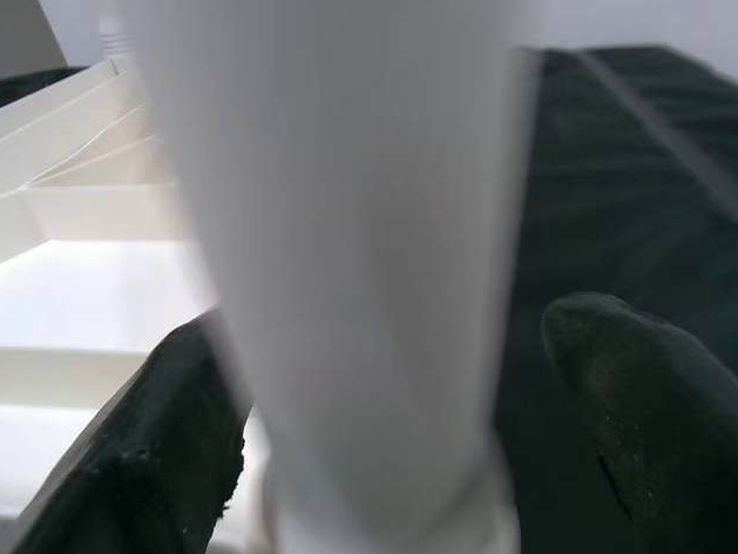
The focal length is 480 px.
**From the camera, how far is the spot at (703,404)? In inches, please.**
2.4 inches

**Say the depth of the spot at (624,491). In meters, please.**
0.070 meters

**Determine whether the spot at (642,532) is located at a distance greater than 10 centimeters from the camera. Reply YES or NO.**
NO

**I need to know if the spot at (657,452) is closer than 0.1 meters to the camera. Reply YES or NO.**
YES

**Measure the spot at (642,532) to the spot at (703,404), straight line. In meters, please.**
0.020 meters

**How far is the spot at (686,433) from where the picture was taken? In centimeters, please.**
6.1 centimeters

